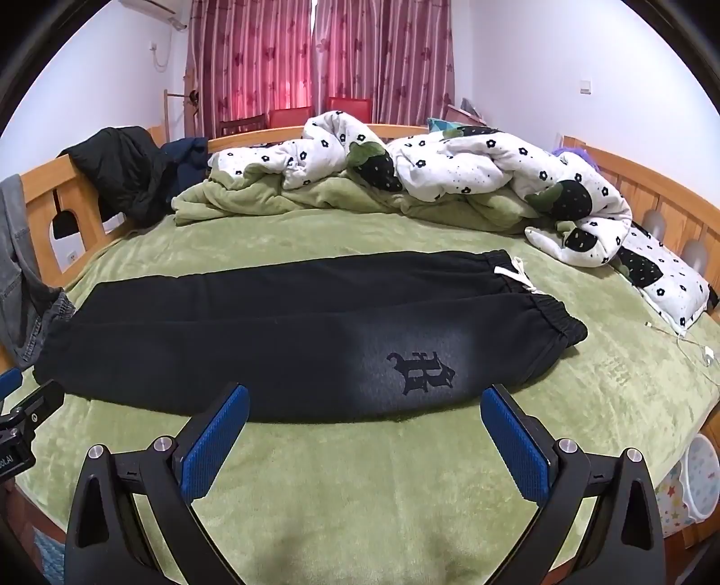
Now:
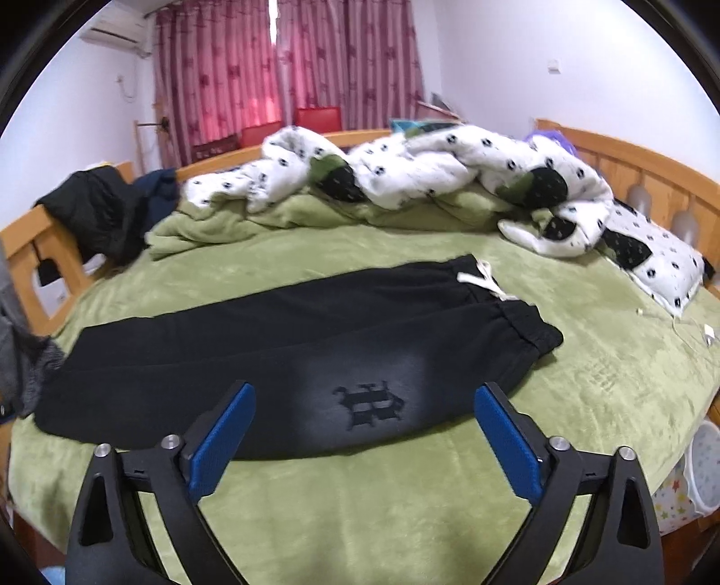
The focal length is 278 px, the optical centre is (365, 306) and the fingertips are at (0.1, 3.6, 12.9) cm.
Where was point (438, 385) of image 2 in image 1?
[482, 360]
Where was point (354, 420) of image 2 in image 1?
[408, 385]
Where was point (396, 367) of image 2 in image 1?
[444, 340]
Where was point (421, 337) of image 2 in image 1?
[465, 317]
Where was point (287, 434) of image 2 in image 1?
[342, 394]
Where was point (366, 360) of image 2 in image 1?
[414, 332]
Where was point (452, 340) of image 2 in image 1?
[491, 323]
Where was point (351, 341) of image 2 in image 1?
[400, 314]
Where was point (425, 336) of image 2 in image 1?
[468, 316]
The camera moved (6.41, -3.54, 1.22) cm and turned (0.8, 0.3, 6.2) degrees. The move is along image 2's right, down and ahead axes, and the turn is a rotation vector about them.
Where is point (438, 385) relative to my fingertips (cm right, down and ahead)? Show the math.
Match in image 1: (482, 360)
Lens distortion: too large to triangulate
Depth by eye ≈ 29.2 cm
Right of the camera ≈ 8.1 cm
Down from the camera ≈ 8.8 cm
Offset = (right, down, depth) − fingertips = (8.1, 8.8, 29.2) − (0.1, 3.6, 12.9) = (8.0, 5.2, 16.3) cm
Would closing now pinch that exact spot? no
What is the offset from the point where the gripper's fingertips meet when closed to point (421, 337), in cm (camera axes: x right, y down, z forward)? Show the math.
Match in image 1: (465, 317)
Lens distortion: too large to triangulate
Depth by eye ≈ 34.1 cm
Right of the camera ≈ 7.1 cm
Down from the camera ≈ 3.9 cm
Offset = (right, down, depth) − fingertips = (7.1, 3.9, 34.1) − (0.1, 3.6, 12.9) = (7.0, 0.3, 21.2) cm
Would closing now pinch that exact spot? no
